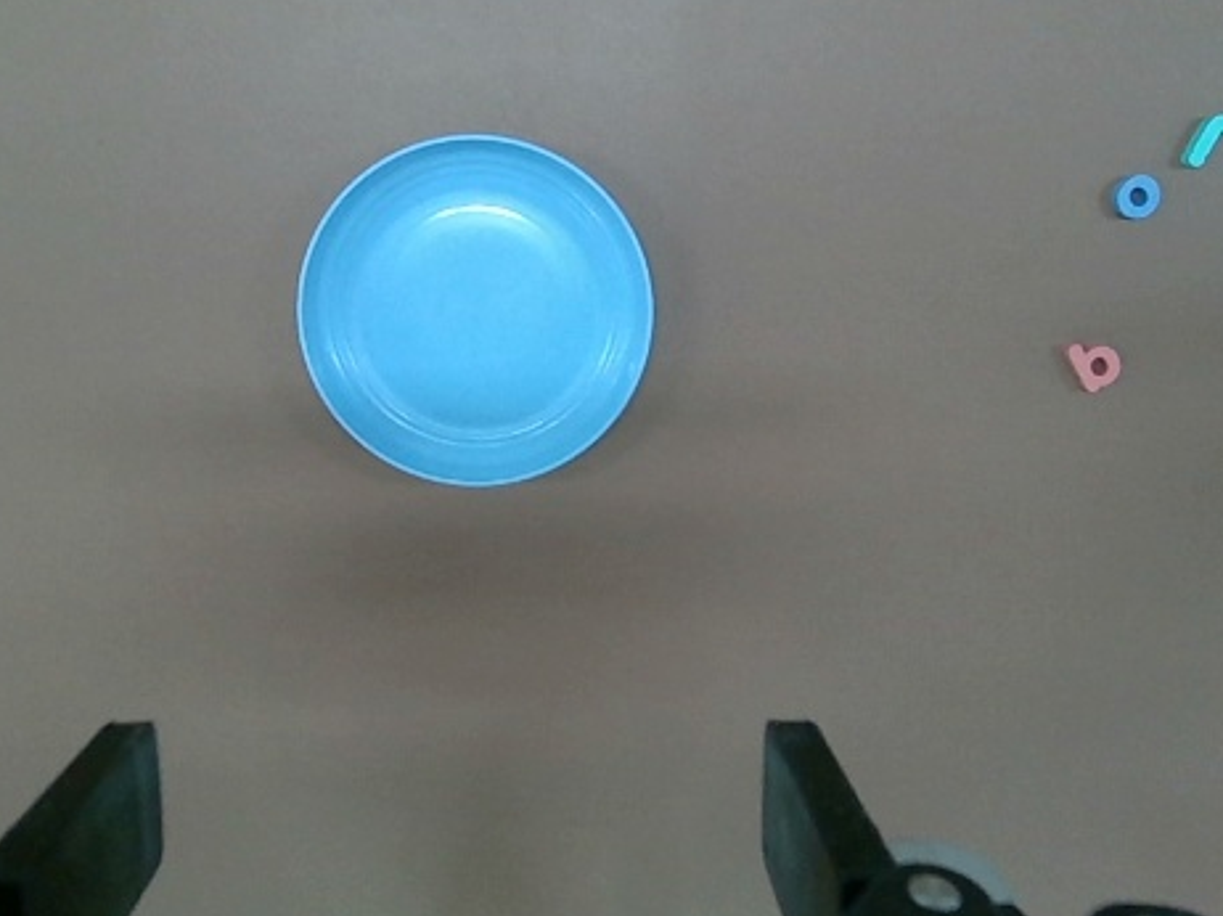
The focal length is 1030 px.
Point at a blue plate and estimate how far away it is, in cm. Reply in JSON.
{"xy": [477, 279], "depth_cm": 58.6}
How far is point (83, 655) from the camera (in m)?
0.626
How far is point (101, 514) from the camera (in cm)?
61.1
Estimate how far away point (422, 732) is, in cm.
64.0
